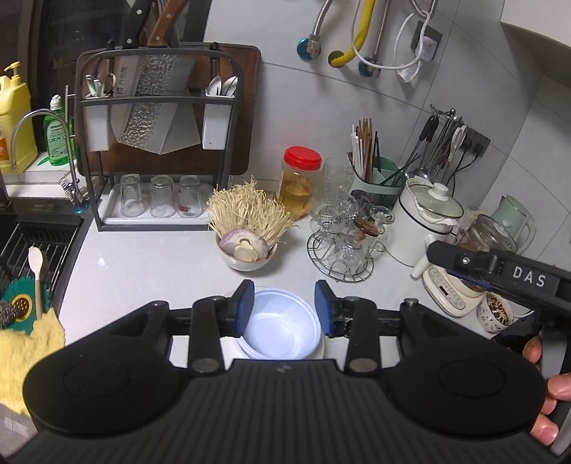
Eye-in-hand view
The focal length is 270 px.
1. How far is the point at <428, 107> from where the picture was taken? Give it in meters. Leave out the unit.
0.668
2. Between the point at <364, 121> and the point at <126, 63>, which is at greater depth?
point at <364, 121>
3. The point at <398, 124> and the point at <160, 235>: which is further from the camera?
point at <398, 124>
4. How much is the distance from the point at <364, 121> to the point at <126, 63>? Give it in meters. Leave out the unit.
0.523
5. Please report the distance between the lens and the point at <417, 240>. Give it in meters. Leave out the unit.
0.608
6. How far away from the viewer does the point at <406, 210> sit? Give it in meters. Leave out the unit.
0.615
7. How far apart, point to point, are the point at <428, 107> and the point at <160, 235>? Give it in meters. Leave out the unit.
0.810
